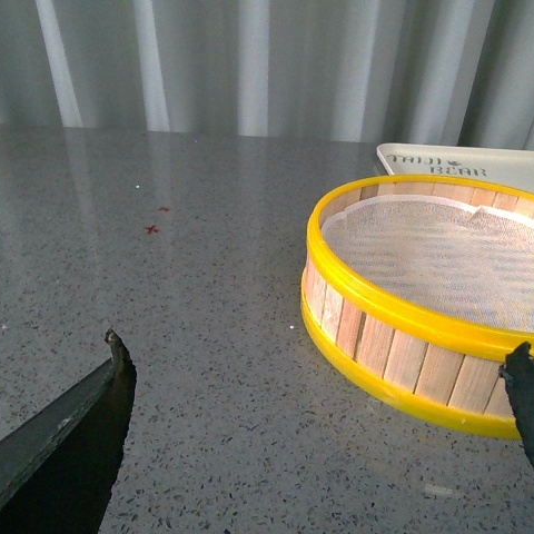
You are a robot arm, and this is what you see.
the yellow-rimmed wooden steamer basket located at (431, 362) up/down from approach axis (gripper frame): 8.0 centimeters down
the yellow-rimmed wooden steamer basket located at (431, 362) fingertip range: 14.0 centimeters
